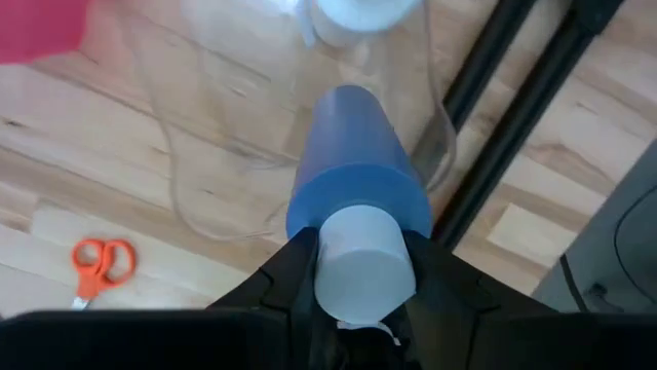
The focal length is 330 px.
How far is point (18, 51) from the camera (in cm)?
23.3
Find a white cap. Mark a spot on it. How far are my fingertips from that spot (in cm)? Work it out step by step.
Where the fingertips would meet: at (361, 243), depth ≈ 10.9 cm
White cap: at (365, 275), depth ≈ 8.5 cm
Forward = object depth − fingertip depth = 8.5 − 10.9 = -2.4 cm
Right of the fingertips ≈ -0.1 cm
Down from the fingertips ≈ 0.4 cm
Distance = √(forward² + right² + down²) = √((-2.4)² + (-0.1)² + 0.4²) = 2.4 cm
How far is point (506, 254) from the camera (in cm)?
34.4
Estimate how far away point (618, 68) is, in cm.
28.6
